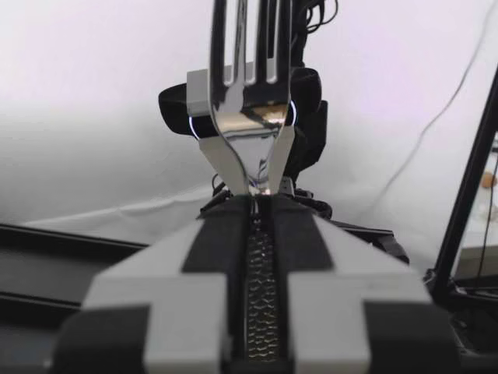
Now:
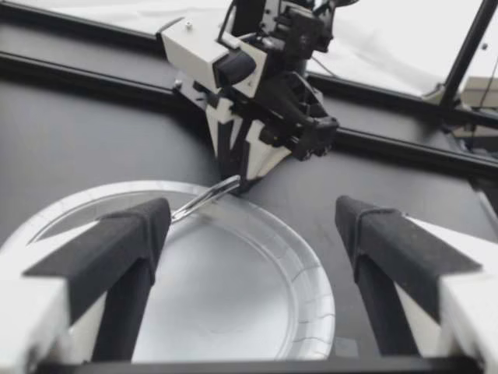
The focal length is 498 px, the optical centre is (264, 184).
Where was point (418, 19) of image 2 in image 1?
[400, 202]
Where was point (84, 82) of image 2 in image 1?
[57, 315]
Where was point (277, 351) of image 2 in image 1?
out of view
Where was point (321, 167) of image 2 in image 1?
out of view
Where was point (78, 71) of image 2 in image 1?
[51, 303]
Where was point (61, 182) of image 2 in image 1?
out of view
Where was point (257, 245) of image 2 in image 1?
out of view
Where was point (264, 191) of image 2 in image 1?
out of view
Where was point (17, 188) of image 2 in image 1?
out of view
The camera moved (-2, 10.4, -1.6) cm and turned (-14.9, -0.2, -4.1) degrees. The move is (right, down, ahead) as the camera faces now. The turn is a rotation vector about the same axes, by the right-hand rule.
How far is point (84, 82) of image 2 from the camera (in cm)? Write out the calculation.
In image 1: (57, 315)
Lens distortion: small
Corrected for the turn = (57, 315) rotated by (14.9, 0.2, 4.1) degrees = (61, 168)
Disparity in y = 168 − 82 = 86 px
Pixels from centre = 168 − 184 = -16 px
Depth = (focal length × move down − pixels from centre × move ahead) ÷ disparity = (498 × 10.4 − (-16) × (-1.6)) ÷ 86 = (5179.2 − 25.6) ÷ 86 = 5153.6 ÷ 86 = 59.9 cm
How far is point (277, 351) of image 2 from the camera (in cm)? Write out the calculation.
In image 1: out of view, so can't triangulate
Depth by eye ≈ 34.1 cm
